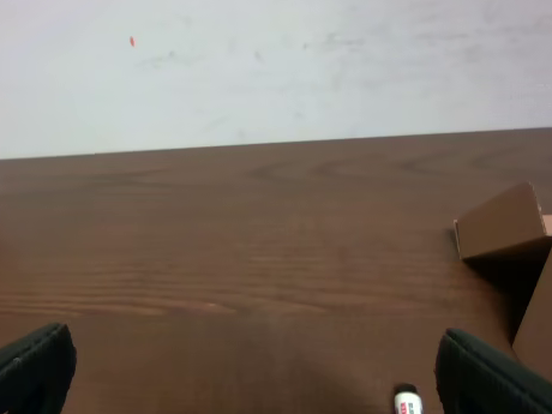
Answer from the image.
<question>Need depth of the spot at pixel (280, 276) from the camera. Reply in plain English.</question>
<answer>The depth is 36.2 centimeters.</answer>
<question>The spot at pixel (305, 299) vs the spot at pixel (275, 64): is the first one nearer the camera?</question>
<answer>yes</answer>
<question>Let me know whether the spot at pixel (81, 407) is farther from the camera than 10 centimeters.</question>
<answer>yes</answer>
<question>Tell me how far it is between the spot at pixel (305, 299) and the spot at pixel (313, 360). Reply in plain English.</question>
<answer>6.1 centimeters or so.</answer>
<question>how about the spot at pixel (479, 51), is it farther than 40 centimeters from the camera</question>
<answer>yes</answer>
